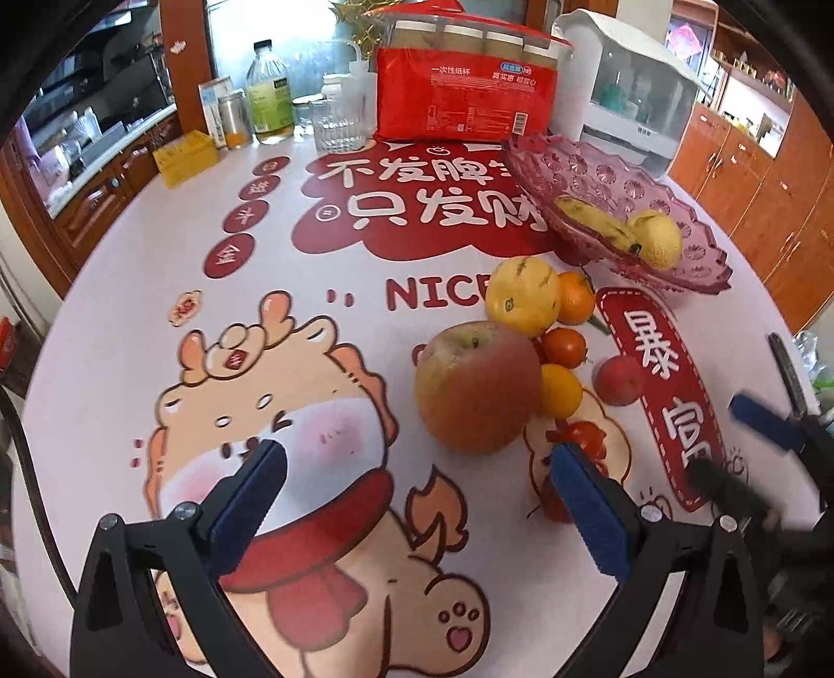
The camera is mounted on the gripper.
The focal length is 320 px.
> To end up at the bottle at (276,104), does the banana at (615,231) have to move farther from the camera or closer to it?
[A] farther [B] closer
A
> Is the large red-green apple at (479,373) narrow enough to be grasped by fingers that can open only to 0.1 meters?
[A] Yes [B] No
A
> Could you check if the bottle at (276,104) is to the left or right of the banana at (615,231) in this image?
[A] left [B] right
A
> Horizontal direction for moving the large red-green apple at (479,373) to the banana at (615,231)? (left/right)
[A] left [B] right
B
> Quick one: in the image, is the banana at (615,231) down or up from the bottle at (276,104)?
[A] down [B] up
A
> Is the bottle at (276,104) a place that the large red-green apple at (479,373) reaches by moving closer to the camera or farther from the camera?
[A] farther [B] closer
A
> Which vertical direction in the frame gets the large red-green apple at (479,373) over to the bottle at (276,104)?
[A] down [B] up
B
